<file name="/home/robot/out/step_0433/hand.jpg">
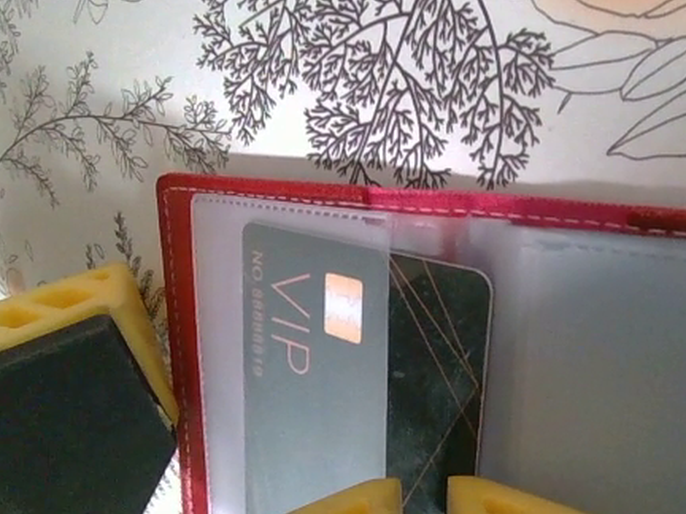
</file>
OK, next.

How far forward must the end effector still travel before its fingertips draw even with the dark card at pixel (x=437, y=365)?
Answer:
Roughly 1.5 cm.
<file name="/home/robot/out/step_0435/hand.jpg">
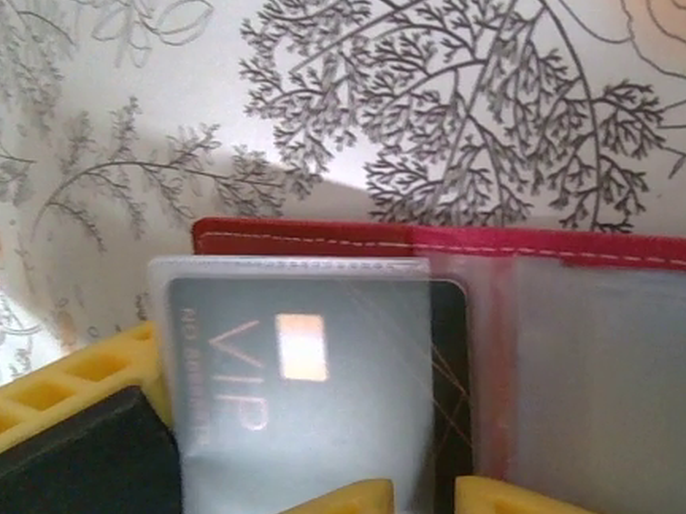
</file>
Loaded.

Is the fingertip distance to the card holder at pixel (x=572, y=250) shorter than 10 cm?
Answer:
yes
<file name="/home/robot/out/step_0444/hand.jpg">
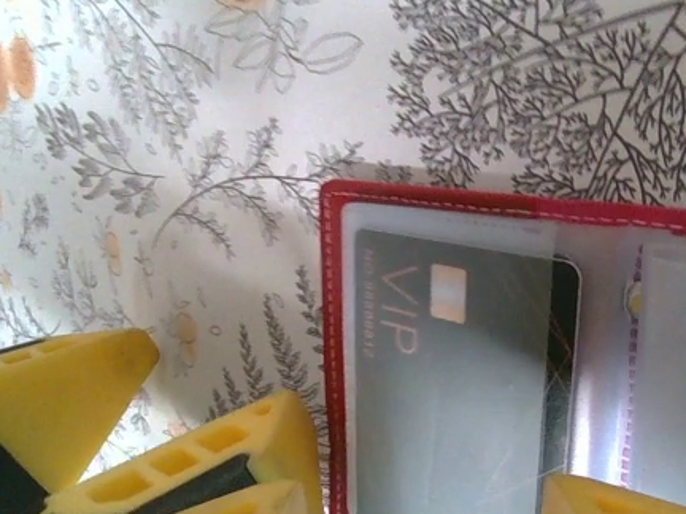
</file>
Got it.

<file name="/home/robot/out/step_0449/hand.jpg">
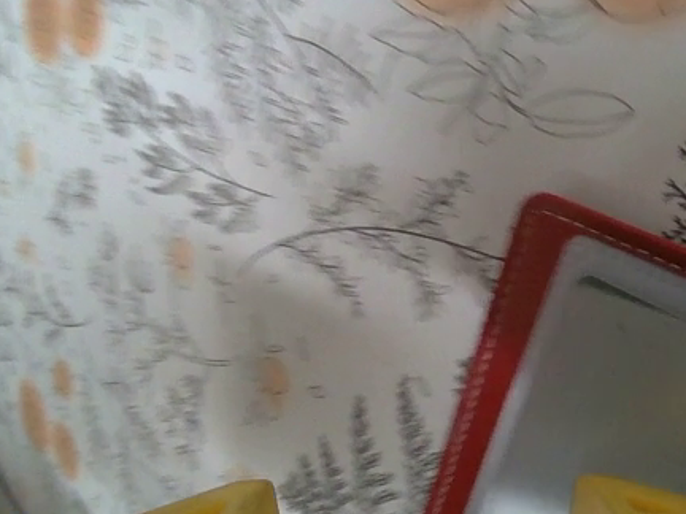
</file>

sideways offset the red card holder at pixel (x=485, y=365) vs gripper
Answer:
Roughly 1.4 cm to the right.
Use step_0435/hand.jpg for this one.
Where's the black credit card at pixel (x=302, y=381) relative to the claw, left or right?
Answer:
Left for the black credit card at pixel (x=302, y=381).
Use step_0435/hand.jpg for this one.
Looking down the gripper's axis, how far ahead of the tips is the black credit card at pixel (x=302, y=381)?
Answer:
That'd be 1.5 cm.
